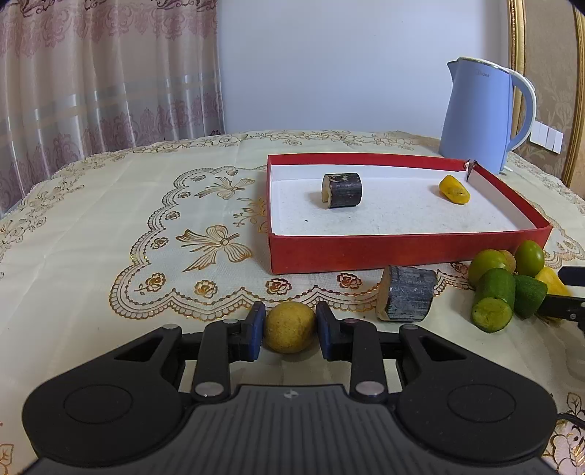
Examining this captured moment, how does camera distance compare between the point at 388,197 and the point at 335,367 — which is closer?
the point at 335,367

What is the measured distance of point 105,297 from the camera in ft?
0.586

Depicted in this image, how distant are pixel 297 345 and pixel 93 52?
103.0 cm

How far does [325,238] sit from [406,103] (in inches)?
45.22

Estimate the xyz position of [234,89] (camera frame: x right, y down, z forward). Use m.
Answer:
(-0.270, -0.740, 1.152)

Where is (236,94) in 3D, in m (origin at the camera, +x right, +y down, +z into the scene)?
(-0.263, -0.719, 1.165)

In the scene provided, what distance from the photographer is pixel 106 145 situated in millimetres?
758

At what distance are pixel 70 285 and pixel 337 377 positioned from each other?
0.763 feet

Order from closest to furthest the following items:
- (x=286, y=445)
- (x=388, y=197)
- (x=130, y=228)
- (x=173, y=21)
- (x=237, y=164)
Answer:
(x=286, y=445) < (x=130, y=228) < (x=388, y=197) < (x=237, y=164) < (x=173, y=21)

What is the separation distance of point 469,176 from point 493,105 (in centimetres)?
19.3

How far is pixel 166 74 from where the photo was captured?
880 mm

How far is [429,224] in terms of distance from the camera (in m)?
0.266

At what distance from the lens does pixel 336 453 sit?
0.135 feet

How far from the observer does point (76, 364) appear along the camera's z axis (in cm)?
12.7

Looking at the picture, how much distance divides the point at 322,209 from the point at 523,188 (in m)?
0.453

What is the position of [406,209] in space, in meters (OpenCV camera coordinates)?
(0.132, -0.038, 0.291)

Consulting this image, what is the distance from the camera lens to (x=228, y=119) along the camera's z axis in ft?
4.088

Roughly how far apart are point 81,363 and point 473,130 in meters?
0.648

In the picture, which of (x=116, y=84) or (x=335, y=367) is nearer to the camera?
(x=335, y=367)

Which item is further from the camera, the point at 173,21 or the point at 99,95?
the point at 173,21

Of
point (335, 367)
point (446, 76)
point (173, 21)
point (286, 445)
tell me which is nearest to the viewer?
point (286, 445)

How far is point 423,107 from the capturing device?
1.011 meters

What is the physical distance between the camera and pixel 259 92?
3.732 feet
